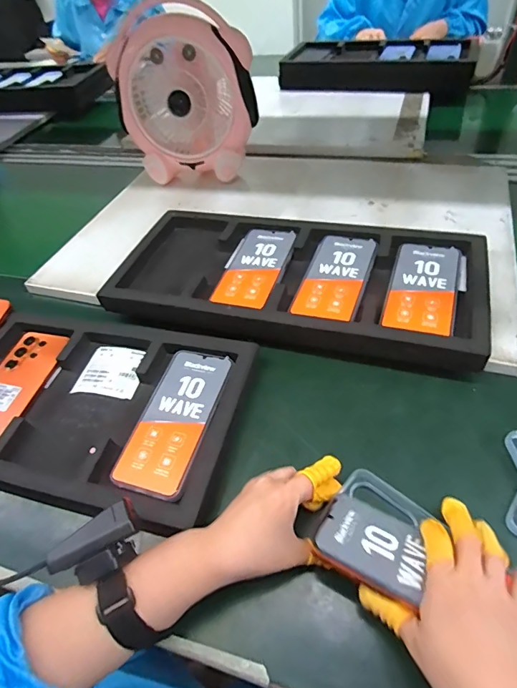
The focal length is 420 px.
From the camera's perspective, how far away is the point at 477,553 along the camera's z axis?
30.4 cm

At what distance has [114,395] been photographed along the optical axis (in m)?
0.506

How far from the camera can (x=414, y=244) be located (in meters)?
0.573

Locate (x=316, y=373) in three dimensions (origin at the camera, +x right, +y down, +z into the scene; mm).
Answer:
(68, 35, 487)

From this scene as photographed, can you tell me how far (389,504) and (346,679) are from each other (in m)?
0.136

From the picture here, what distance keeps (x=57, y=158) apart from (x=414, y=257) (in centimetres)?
98.2

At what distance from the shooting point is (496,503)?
0.373 metres

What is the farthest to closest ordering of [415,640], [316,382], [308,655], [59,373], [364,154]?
[364,154], [59,373], [316,382], [308,655], [415,640]

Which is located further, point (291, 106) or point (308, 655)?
point (291, 106)

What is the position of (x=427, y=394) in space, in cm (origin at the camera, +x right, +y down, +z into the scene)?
(18.6, 5.6, 45.7)

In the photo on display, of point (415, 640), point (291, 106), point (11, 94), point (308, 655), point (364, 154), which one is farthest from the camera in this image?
point (11, 94)

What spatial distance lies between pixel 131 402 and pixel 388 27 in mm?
1469

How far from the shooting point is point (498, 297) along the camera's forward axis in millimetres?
507

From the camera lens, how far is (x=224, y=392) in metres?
0.465

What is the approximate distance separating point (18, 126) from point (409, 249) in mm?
1214

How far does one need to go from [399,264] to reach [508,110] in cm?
84.2

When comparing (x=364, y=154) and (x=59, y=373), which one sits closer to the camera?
(x=59, y=373)

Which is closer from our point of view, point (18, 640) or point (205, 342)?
point (18, 640)

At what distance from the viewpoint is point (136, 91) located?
0.767 metres

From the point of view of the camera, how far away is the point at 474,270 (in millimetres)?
525

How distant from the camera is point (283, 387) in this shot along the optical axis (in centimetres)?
48.0

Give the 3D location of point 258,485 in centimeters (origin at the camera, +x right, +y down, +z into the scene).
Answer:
(0.0, 12.2, 35.8)

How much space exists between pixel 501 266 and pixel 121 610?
570 mm
